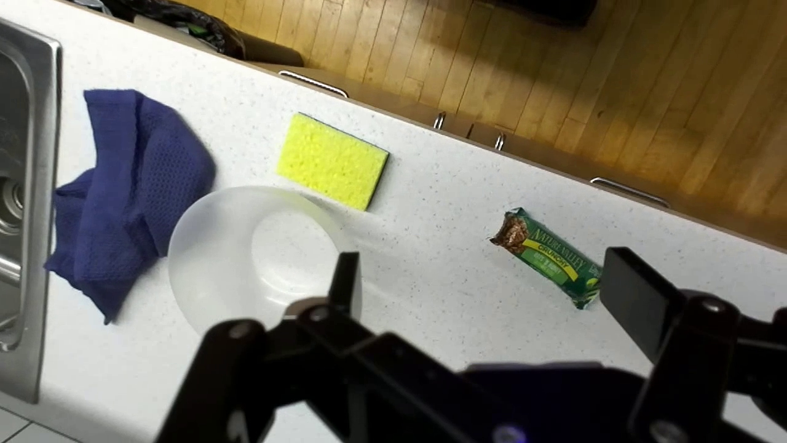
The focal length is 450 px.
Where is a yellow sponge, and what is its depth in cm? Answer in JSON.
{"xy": [332, 162], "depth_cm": 49.0}
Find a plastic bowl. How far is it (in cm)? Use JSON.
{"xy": [213, 264], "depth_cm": 52.6}
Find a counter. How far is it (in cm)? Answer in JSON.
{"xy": [418, 277], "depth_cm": 52.3}
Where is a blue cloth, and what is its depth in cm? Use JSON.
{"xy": [132, 191], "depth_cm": 51.2}
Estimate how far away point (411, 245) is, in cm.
51.4
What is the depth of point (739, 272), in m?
0.467
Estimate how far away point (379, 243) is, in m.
0.521
